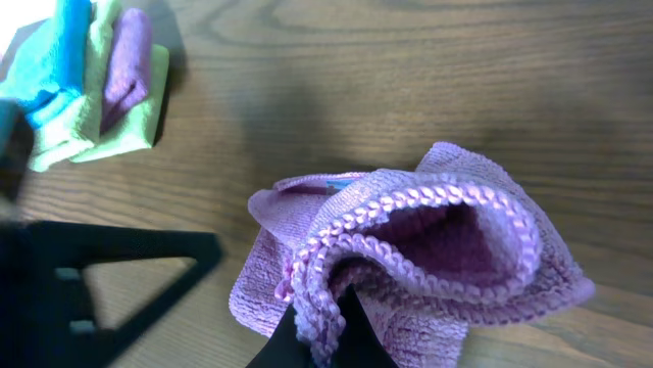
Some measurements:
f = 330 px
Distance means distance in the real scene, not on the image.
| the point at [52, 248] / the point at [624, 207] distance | 10 in |
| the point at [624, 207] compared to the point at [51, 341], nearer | the point at [51, 341] |
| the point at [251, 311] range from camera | 8 in |
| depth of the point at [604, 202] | 7 in |
